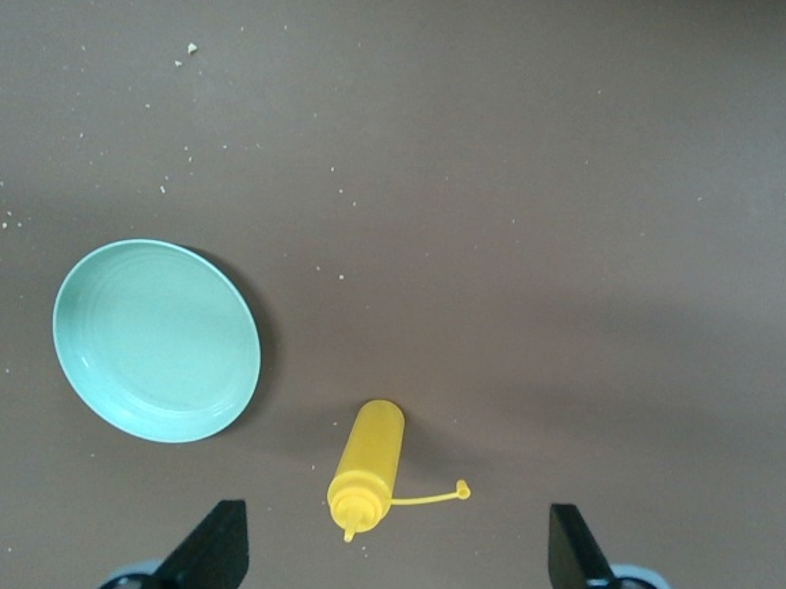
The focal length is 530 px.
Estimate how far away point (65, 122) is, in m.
0.464
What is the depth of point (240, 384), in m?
0.508
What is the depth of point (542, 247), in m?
0.469
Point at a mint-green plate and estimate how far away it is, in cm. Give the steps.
Pixel: (155, 330)
Opposite edges: (79, 262), (234, 418)
Size in the image = sqrt((234 - 79)^2 + (418 - 262)^2) = 220 px
Actual size: about 19.8 cm
Distance from the camera = focal length * actual size / size in the image = 530 * 19.8 / 220 = 47.7 cm
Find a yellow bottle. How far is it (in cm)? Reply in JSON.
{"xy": [360, 498], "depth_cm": 37.5}
